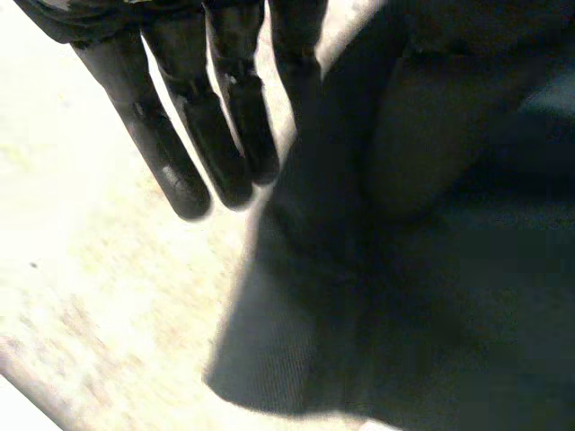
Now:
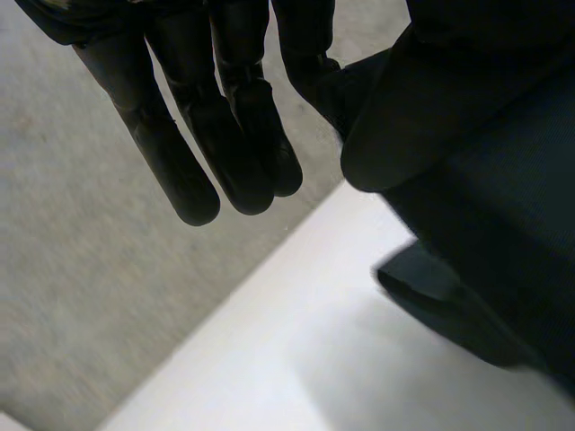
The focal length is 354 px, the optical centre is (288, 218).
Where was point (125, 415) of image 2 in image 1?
out of view
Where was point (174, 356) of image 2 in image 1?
out of view
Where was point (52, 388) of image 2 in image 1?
out of view
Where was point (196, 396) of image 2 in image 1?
out of view
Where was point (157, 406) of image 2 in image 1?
out of view
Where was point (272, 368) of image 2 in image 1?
out of view
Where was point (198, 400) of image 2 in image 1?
out of view
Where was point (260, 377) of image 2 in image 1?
out of view
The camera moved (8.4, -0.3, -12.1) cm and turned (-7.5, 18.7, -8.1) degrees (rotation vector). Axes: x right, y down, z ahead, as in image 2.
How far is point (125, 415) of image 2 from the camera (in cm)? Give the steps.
In image 1: out of view, so can't triangulate
Depth by eye ≈ 54.6 cm
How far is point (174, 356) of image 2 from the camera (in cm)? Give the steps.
In image 1: out of view, so can't triangulate
Depth by eye ≈ 58.1 cm
